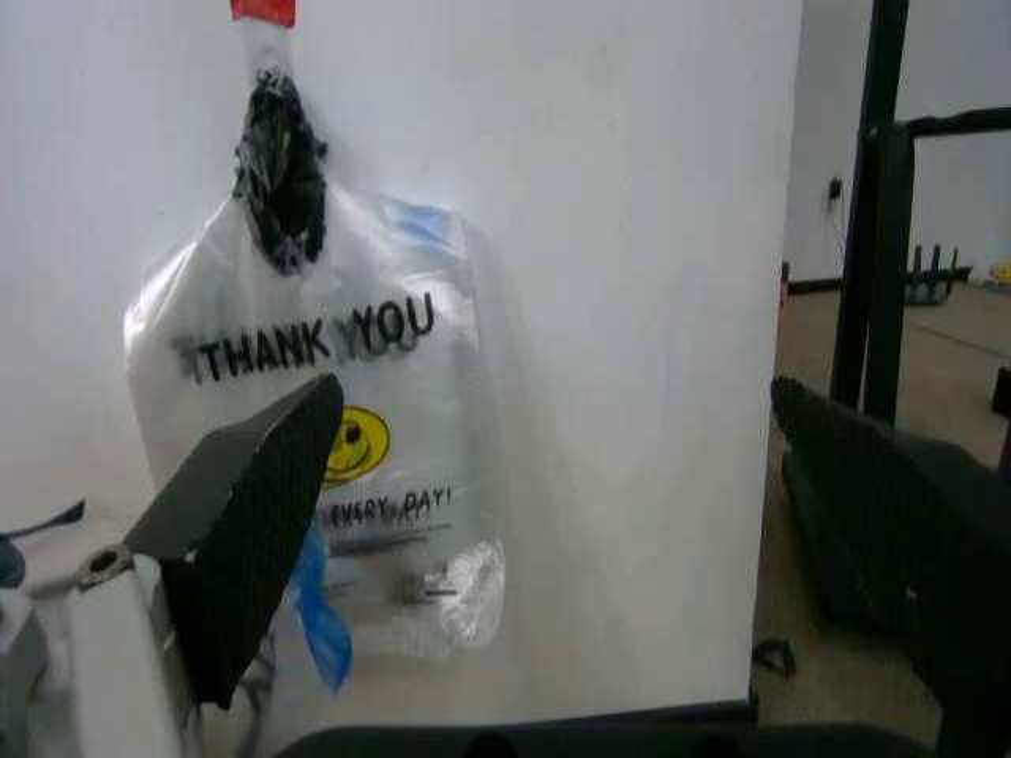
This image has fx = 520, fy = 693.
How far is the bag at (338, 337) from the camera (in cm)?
50.4
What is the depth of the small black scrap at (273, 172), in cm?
50.1
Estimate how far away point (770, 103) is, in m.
0.51
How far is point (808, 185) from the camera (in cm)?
276.5
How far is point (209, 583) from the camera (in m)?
0.07
